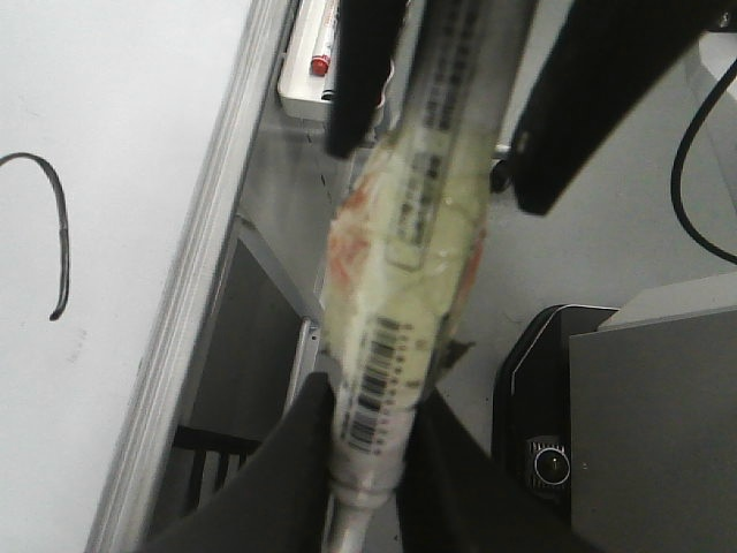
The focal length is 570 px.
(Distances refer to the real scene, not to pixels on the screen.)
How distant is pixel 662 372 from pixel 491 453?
0.426m

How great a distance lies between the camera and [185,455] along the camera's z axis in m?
0.334

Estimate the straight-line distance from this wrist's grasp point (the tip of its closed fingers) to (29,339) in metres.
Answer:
0.142

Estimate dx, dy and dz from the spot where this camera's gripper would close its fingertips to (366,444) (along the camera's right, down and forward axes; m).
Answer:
(0.000, -0.002, -0.024)

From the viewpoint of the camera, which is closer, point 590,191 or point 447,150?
point 447,150

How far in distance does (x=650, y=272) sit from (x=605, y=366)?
0.437 m

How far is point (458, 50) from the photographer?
7.3 cm

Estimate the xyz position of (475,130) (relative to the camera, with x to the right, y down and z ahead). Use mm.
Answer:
(14, -16, 76)

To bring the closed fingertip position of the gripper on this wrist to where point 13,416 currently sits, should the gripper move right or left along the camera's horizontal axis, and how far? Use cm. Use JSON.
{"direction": "left", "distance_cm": 11.8}

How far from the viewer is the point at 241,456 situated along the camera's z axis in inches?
16.60

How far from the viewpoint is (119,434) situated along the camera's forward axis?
215mm

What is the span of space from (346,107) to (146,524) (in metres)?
0.197

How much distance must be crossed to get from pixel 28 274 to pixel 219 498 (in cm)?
16.5

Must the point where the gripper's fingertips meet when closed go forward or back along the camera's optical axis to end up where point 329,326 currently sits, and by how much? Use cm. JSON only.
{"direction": "back", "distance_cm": 1.8}

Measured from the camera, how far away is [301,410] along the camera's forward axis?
0.094 meters

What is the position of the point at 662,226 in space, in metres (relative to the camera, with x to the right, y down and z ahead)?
(0.574, -0.053, 1.121)

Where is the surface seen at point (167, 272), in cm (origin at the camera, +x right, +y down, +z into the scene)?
(-8.4, 0.8, 23.7)

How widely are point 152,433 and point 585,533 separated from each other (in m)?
0.658

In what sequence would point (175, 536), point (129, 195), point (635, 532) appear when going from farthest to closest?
point (635, 532) > point (129, 195) > point (175, 536)

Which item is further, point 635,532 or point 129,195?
point 635,532

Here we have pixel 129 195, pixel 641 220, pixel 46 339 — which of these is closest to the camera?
pixel 46 339

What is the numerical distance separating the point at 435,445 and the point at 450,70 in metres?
0.053

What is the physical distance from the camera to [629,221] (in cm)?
113.3

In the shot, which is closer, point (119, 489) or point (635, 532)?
point (119, 489)

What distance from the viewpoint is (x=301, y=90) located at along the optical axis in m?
0.450

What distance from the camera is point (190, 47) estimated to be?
260 millimetres

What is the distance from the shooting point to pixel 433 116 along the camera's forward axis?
0.247ft
